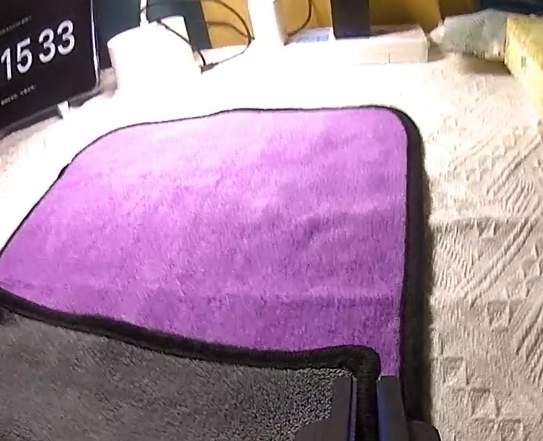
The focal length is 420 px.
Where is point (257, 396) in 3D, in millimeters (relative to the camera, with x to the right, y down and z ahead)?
(-7, 63, 142)

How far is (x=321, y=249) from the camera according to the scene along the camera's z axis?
0.199 metres

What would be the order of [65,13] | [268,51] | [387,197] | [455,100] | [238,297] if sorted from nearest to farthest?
[238,297] → [387,197] → [455,100] → [268,51] → [65,13]

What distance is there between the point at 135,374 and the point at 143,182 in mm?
162

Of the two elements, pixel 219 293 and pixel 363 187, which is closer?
pixel 219 293

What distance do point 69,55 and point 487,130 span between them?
492 millimetres

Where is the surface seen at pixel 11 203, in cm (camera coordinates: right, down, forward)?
(-24.8, -2.5, 33.6)

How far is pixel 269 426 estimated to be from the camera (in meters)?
0.130

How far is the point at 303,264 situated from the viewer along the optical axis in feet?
0.635

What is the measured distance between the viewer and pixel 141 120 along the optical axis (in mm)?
390

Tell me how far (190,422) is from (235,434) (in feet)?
0.062

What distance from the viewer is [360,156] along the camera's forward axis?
0.257m

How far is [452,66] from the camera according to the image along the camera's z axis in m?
0.370

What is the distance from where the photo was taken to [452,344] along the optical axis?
0.148m

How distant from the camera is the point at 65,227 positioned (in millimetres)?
272

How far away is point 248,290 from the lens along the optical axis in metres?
0.190

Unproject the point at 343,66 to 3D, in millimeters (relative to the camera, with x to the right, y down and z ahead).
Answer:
(66, -159, 400)

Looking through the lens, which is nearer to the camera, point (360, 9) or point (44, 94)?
point (360, 9)

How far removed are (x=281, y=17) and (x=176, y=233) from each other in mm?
280

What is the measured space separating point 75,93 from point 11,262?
0.296 meters

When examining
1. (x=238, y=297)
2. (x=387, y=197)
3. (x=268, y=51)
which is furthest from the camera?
(x=268, y=51)

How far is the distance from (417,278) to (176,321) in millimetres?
111

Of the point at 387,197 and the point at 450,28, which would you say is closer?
the point at 387,197
